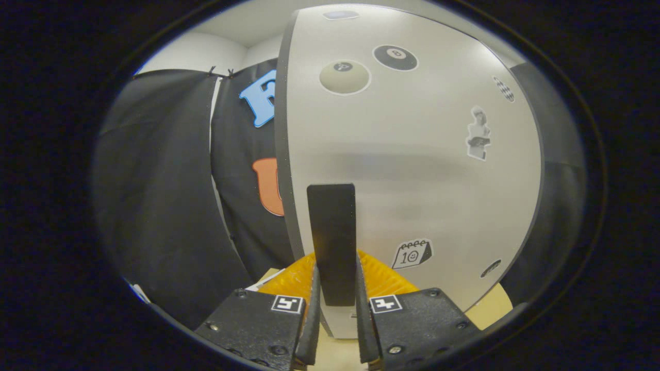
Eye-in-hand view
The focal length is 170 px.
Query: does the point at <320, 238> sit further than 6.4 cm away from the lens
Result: yes
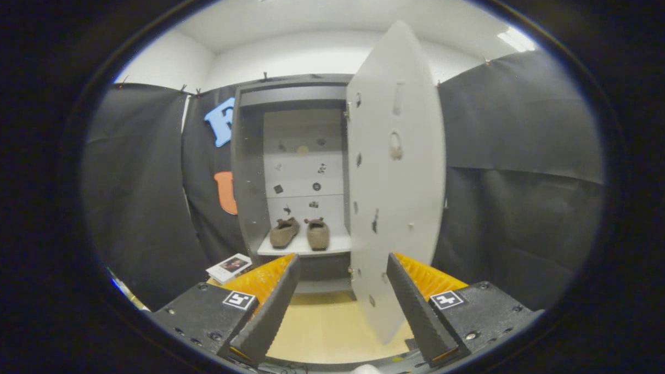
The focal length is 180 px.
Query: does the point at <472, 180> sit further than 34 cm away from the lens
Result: yes
